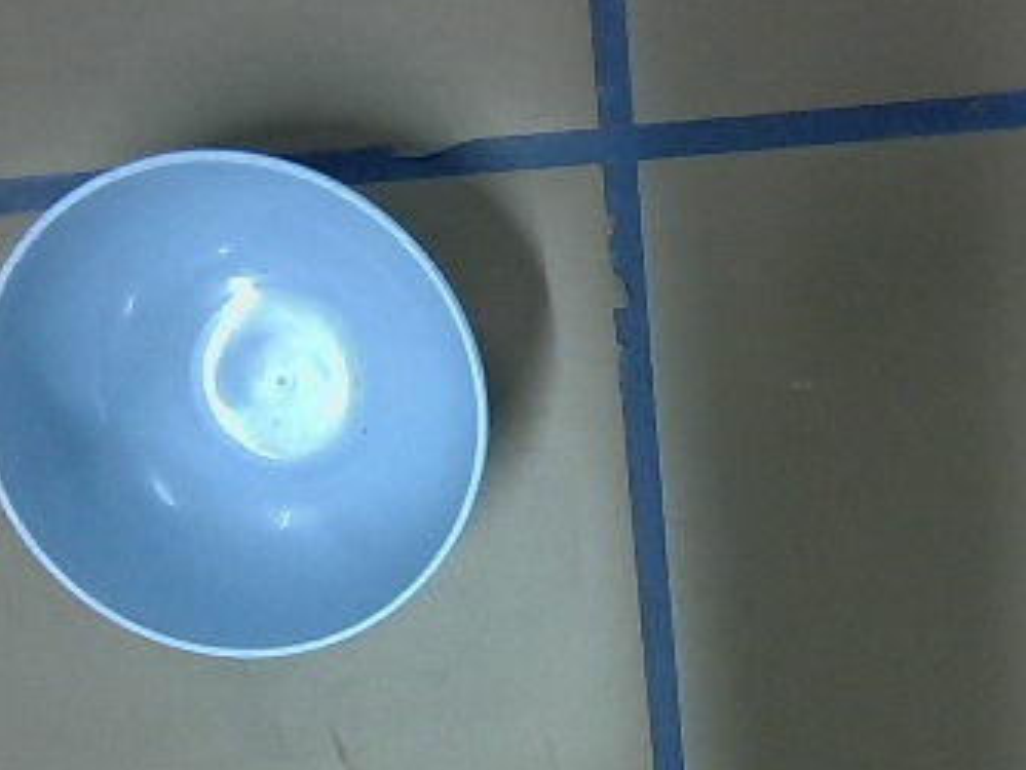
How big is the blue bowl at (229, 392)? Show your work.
True size: about 13.5 cm
Opposite edges: (41, 217), (414, 589)
Size in the image = sqrt((414 - 41)^2 + (589 - 217)^2) = 527 px
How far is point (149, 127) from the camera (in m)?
0.41
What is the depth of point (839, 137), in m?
0.41
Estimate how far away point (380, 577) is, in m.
0.40
